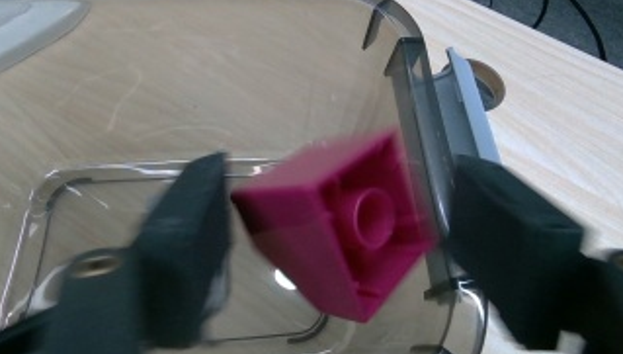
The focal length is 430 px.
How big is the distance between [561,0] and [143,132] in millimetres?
1446

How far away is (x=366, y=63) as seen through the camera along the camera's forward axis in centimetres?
19.5

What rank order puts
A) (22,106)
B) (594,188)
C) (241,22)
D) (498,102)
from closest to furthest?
(241,22) < (22,106) < (594,188) < (498,102)

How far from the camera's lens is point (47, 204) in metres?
0.264

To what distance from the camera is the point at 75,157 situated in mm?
272

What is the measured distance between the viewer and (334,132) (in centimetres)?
25.2

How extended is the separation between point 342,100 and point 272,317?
0.127m

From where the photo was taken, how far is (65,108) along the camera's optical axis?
232 mm

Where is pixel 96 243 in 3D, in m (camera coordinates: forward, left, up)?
(0.256, 0.130, -0.040)

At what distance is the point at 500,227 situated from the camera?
0.245ft

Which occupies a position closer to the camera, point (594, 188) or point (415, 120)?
point (415, 120)

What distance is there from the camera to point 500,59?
33.7 cm

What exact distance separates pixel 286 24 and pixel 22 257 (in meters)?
0.209

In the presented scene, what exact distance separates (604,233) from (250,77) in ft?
0.802

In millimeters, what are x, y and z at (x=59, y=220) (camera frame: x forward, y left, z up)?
(261, 157, -27)

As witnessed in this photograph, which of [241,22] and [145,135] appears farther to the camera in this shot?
[145,135]

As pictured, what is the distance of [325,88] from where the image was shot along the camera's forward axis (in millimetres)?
226

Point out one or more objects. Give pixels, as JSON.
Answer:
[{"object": "pink block", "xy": [332, 223]}, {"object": "clear box", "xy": [182, 69]}]
